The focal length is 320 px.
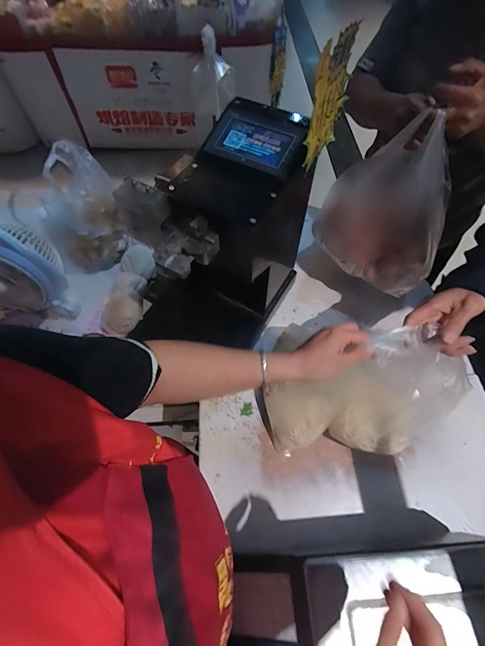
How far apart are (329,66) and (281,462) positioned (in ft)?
2.072

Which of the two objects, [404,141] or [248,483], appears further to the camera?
[248,483]

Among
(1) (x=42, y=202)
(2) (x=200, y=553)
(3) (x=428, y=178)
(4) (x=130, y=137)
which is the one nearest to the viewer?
(2) (x=200, y=553)

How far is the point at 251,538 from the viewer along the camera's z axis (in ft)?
1.894

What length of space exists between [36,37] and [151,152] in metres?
0.848

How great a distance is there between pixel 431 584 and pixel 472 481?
28.0 cm

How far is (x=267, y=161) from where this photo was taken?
464 mm

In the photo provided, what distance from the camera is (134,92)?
1.929 metres

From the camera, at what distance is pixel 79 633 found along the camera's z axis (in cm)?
17.2

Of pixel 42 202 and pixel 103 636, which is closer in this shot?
pixel 103 636

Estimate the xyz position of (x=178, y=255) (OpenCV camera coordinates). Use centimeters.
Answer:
(-8.9, -9.4, 43.5)

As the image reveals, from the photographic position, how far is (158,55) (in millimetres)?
1722

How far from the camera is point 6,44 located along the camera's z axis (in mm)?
1865

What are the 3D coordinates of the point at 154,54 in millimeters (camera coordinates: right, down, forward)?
(-486, -1479, 1733)

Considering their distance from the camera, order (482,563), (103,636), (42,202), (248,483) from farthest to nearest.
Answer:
(42,202)
(248,483)
(482,563)
(103,636)

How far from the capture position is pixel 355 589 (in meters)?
0.409

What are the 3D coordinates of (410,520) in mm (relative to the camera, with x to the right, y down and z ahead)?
(308, 362, 579)

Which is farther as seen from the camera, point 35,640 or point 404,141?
point 404,141

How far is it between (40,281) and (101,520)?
65.1cm

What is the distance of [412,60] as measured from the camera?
0.640 meters

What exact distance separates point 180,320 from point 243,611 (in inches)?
21.40

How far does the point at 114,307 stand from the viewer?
68.2 centimetres

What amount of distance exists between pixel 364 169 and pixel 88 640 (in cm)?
72.6
